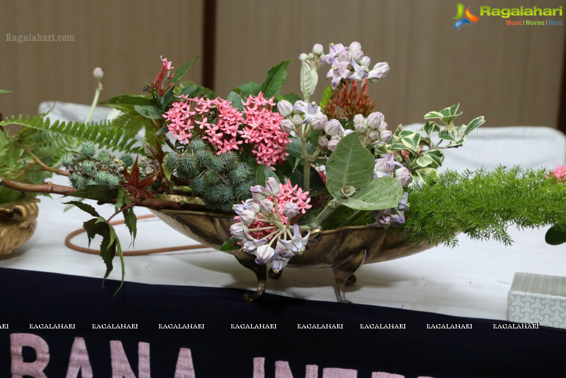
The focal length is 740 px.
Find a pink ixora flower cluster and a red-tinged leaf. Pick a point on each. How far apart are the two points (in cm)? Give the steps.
Pink ixora flower cluster: at (231, 125), depth ≈ 91.9 cm
Red-tinged leaf: at (137, 183), depth ≈ 92.3 cm
Difference across the image ≈ 13.8 cm
Depth difference = 92.3 - 91.9 = 0.4 cm
Total distance = √(difference across the image² + depth difference²) = √(13.8² + 0.4²) = 13.8 cm
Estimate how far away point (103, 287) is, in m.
1.029
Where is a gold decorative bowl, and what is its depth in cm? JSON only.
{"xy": [314, 254], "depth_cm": 94.1}
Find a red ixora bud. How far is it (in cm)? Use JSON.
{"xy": [163, 78], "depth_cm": 99.0}
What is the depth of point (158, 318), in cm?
101.8
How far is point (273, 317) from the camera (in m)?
0.984
